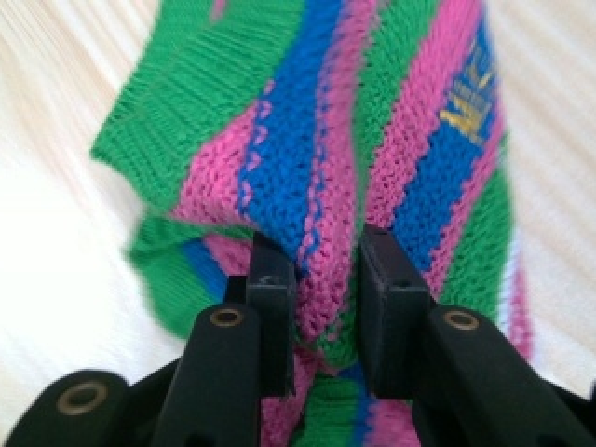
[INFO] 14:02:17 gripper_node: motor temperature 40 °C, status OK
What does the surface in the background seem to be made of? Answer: Light-coloured wood
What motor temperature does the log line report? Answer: 40 °C
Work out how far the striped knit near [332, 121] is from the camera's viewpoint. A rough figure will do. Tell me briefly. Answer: Roughly 0.09m from the viewpoint.
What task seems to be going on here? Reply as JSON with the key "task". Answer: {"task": "gripping a piece of fabric"}
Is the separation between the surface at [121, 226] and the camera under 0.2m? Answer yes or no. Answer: yes
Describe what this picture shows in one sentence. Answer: A black two-fingered gripper pinches a knitted item with green, pink and blue stripes over a pale wood-grain surface.
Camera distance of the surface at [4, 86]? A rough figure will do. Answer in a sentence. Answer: The depth is 0.15m.
